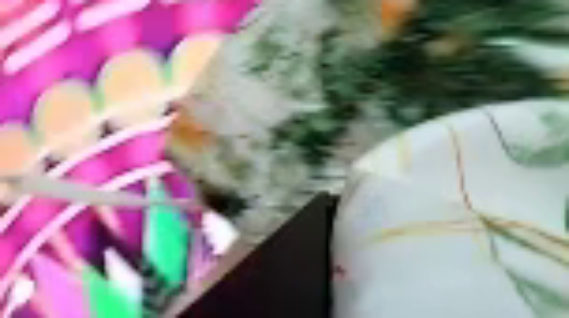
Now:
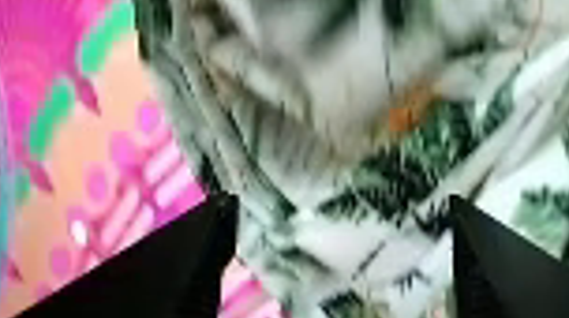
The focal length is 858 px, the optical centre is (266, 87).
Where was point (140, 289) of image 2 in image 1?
on the gripper
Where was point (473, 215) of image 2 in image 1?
on the gripper
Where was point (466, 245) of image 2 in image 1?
on the gripper
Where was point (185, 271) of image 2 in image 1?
on the gripper
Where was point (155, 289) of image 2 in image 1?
on the gripper
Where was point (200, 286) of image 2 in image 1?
on the gripper
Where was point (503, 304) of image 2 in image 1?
on the gripper
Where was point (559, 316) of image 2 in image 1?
on the gripper
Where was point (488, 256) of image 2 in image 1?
on the gripper
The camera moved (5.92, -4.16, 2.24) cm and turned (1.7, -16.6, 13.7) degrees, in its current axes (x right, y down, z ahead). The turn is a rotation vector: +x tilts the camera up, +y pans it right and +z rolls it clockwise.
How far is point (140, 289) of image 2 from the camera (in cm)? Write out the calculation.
Same point in image 1: it moves with the camera, so can't triangulate
Depth ≈ 12.1 cm
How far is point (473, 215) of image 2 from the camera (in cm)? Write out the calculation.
Same point in image 1: it moves with the camera, so can't triangulate
Depth ≈ 15.2 cm
